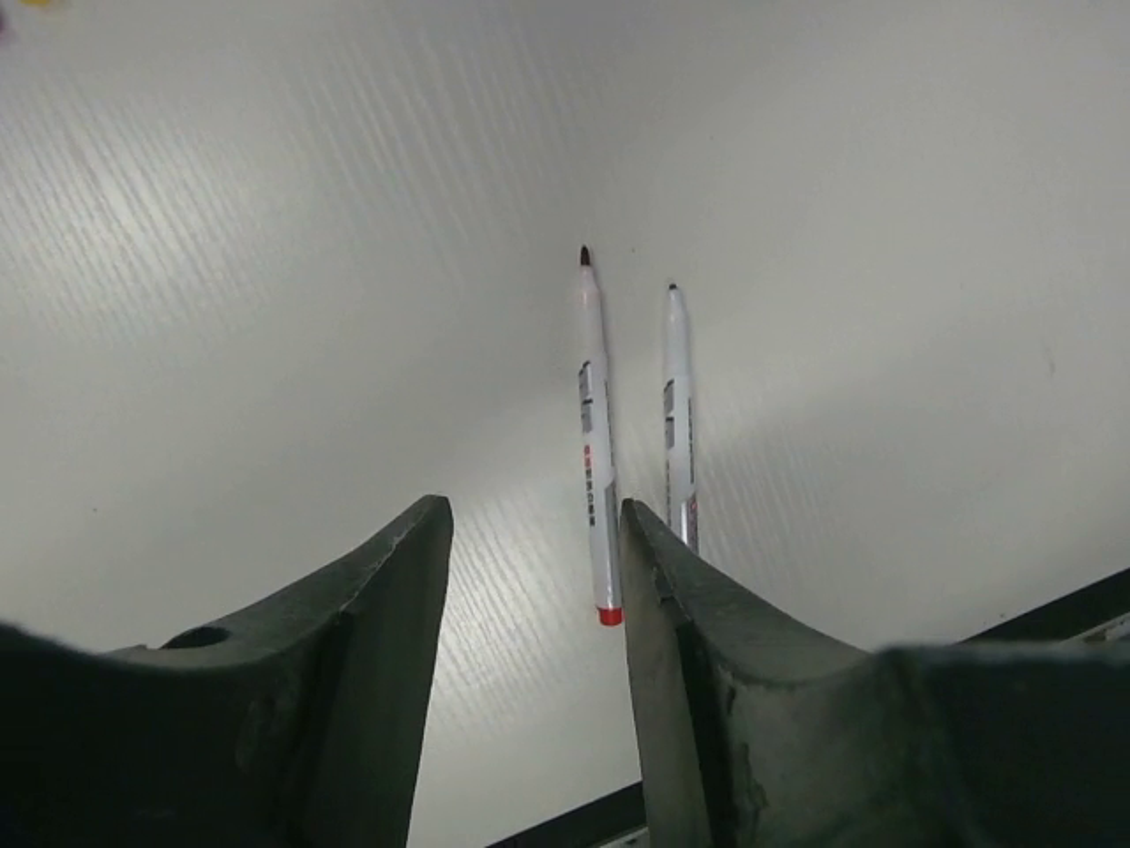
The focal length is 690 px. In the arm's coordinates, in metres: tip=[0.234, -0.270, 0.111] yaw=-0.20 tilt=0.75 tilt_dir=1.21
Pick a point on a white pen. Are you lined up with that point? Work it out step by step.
White pen: pixel (594, 371)
Spot straight below the gripper: (531, 446)
Gap right in the picture ≈ 0.022 m
Gap up in the picture ≈ 0.027 m
Picture right, in the arm's axes = (cos(yaw), sin(yaw)) = (cos(-0.20), sin(-0.20)) = (0.980, -0.199)
Picture up, in the arm's axes = (-sin(yaw), cos(yaw)) = (0.199, 0.980)
Move = gap right × picture right + gap up × picture up = 0.022 × (0.980, -0.199) + 0.027 × (0.199, 0.980) = (0.027, 0.022) m
Target = tip + move = (0.234, -0.270) + (0.027, 0.022) = (0.261, -0.248) m
Distance to move = √(0.027² + 0.022²) = 0.035 m
Lined up (within 0.02 m)? 0.035 ≥ 0.02, so no
